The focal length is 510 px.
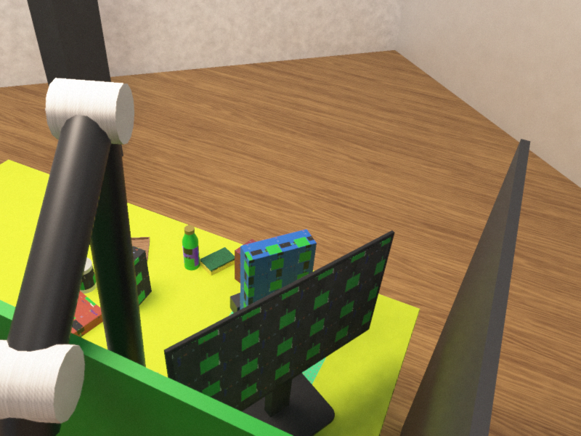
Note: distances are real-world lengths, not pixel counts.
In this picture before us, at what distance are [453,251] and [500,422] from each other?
3.121 ft

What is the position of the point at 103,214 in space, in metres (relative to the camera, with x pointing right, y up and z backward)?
(-0.310, 0.005, -0.843)

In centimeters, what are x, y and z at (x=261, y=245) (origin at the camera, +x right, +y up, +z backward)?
(-7.0, -6.8, -124.6)

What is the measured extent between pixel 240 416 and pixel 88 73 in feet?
8.10

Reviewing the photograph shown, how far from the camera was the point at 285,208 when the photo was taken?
286.5 cm

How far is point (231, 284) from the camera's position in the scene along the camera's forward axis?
1527 millimetres

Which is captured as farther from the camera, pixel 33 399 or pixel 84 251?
pixel 84 251

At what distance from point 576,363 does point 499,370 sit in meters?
0.36

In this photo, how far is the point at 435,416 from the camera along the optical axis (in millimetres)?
965

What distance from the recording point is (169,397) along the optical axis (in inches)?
25.76

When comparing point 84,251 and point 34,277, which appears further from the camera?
point 84,251

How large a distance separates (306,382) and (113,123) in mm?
821

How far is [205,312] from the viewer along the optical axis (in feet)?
4.72

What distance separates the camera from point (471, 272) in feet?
3.98

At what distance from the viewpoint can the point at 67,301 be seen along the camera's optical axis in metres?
0.66

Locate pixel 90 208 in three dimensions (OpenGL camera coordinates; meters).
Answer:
(-0.280, 0.014, -0.712)

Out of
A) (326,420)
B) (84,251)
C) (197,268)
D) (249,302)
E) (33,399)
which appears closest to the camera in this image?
(33,399)

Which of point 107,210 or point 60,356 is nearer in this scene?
point 60,356

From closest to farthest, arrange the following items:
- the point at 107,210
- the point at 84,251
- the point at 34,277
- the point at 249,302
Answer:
1. the point at 34,277
2. the point at 84,251
3. the point at 107,210
4. the point at 249,302

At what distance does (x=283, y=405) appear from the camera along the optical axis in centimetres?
120.5

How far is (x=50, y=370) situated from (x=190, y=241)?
0.90m

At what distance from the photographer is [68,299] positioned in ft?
2.17

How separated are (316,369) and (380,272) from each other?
1.201ft
